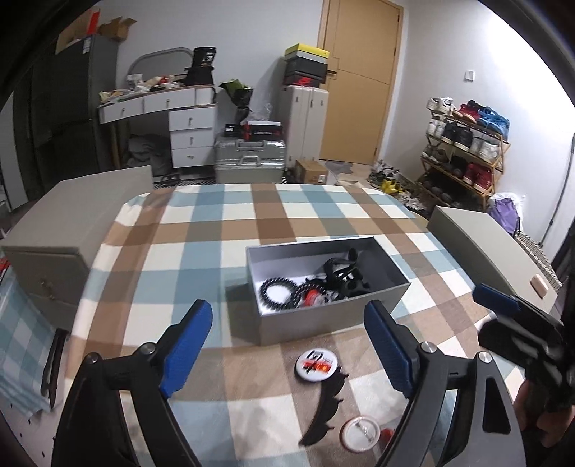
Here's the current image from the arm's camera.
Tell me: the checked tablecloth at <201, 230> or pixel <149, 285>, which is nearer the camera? Pixel <149, 285>.
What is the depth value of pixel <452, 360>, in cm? About 5.8 centimeters.
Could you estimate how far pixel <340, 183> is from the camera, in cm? About 169.6 centimeters.
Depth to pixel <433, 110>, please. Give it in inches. About 45.6 inches.
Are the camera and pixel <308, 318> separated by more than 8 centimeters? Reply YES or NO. YES.
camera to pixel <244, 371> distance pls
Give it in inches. About 7.9 inches.
